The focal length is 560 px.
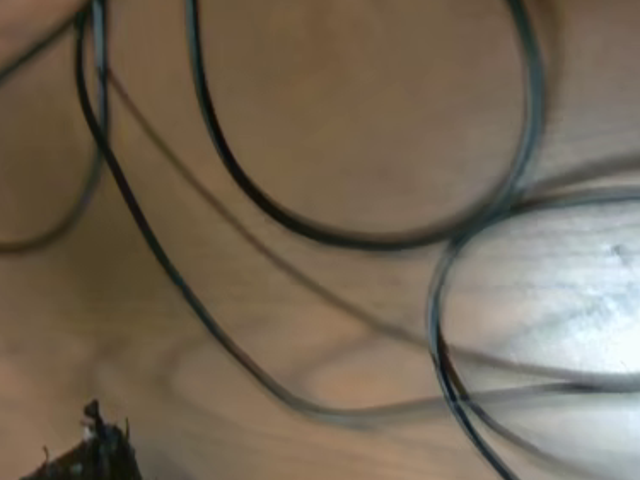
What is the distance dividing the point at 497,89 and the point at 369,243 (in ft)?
0.277

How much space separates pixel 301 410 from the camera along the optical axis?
0.987ft

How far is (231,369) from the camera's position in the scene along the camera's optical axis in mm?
324

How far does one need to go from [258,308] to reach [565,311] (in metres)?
0.156

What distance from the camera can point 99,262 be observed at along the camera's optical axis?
0.361m

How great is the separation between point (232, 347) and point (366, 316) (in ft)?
0.318

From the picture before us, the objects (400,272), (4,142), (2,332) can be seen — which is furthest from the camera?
(2,332)

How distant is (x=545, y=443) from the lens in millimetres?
219

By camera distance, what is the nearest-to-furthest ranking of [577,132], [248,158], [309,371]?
[577,132], [248,158], [309,371]

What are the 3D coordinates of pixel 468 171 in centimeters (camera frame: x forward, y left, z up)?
(20.1, -5.5, 2.5)

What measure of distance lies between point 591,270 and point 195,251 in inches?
7.91

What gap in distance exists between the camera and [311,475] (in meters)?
0.316

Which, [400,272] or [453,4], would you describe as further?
[400,272]

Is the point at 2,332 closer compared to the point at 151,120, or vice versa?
the point at 151,120

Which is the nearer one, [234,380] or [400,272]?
[400,272]

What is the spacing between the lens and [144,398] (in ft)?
1.279

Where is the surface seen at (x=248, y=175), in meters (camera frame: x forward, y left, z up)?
(0.265, 0.032, 0.030)

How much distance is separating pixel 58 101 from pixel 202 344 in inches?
6.12

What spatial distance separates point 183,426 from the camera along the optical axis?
37.4 centimetres

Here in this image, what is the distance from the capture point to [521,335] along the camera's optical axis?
21.0 centimetres

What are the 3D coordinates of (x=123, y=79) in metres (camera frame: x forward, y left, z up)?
(0.293, 0.096, 0.079)

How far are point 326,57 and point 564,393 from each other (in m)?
0.163

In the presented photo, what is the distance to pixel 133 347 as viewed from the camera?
374 mm
